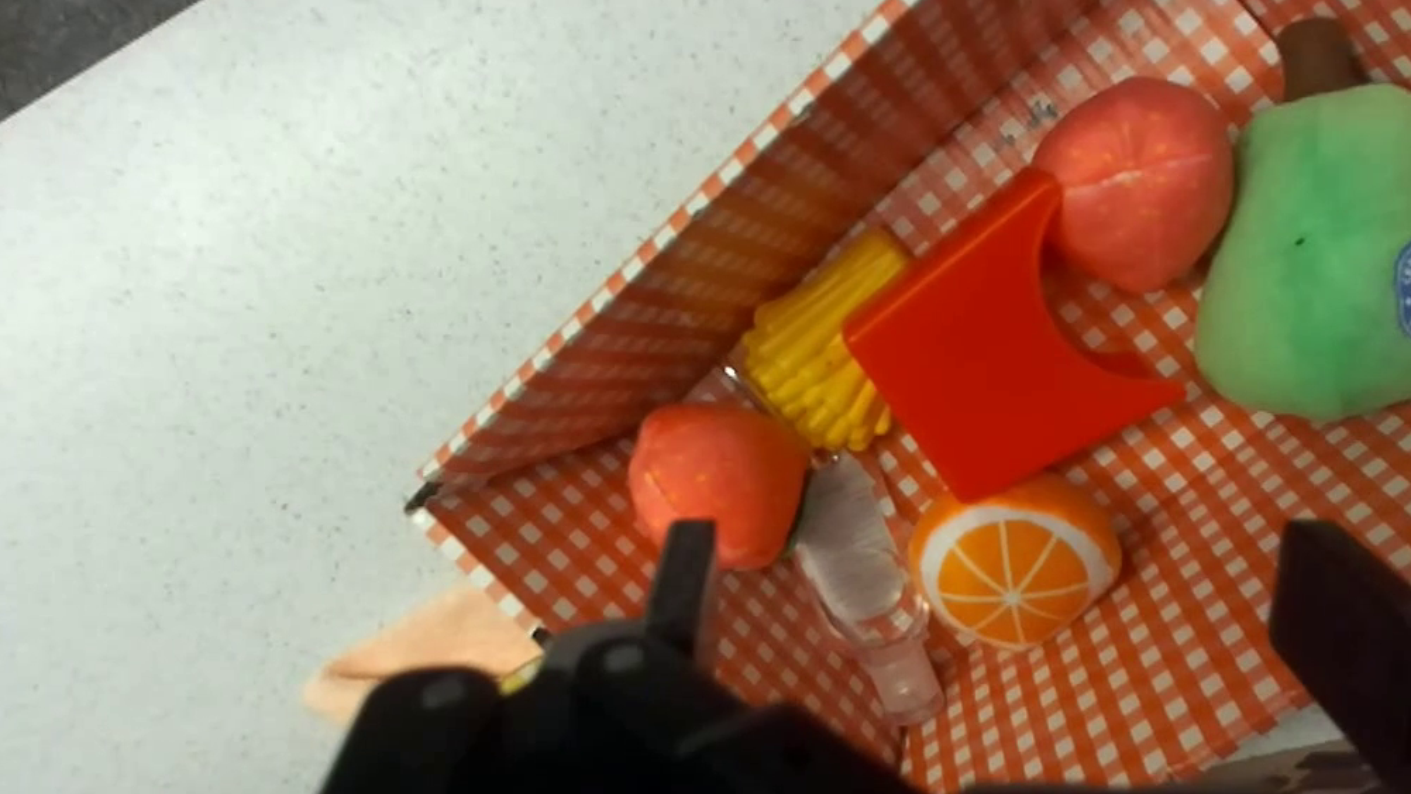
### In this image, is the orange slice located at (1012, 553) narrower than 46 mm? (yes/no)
No.

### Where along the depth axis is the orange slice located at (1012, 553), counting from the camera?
292 mm.

